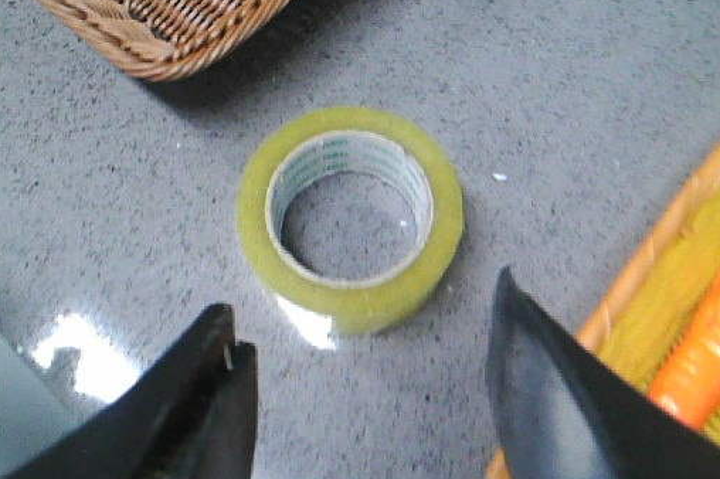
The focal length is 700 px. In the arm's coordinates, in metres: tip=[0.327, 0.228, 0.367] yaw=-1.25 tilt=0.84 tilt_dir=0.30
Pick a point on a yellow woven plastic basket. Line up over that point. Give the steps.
Yellow woven plastic basket: at (709, 221)
Where the gripper would land: (360, 465)
Gap right in the image ≈ 0.170 m
Gap up in the image ≈ 0.103 m
Image right, in the arm's axes = (cos(yaw), sin(yaw)) = (cos(-1.25), sin(-1.25)) = (0.315, -0.949)
Image up, in the arm's axes = (-sin(yaw), cos(yaw)) = (0.949, 0.315)
Move = gap right × image right + gap up × image up = 0.170 × (0.315, -0.949) + 0.103 × (0.949, 0.315) = (0.151, -0.129) m
Target = tip + move = (0.327, 0.228) + (0.151, -0.129) = (0.478, 0.099) m
Length of the move = √(0.151² + (-0.129)²) = 0.199 m
Already lined up (within 0.02 m)? 0.199 ≥ 0.02, so no
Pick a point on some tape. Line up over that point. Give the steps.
Tape: at (332, 141)
Where the gripper would land: (360, 465)
Gap right in the image ≈ -0.012 m
Gap up in the image ≈ 0.149 m
Image right, in the arm's axes = (cos(yaw), sin(yaw)) = (cos(-1.25), sin(-1.25)) = (0.315, -0.949)
Image up, in the arm's axes = (-sin(yaw), cos(yaw)) = (0.949, 0.315)
Move = gap right × image right + gap up × image up = -0.012 × (0.315, -0.949) + 0.149 × (0.949, 0.315) = (0.138, 0.058) m
Target = tip + move = (0.327, 0.228) + (0.138, 0.058) = (0.465, 0.286) m
Length of the move = √(0.138² + 0.058²) = 0.150 m
Already lined up (within 0.02 m)? 0.150 ≥ 0.02, so no
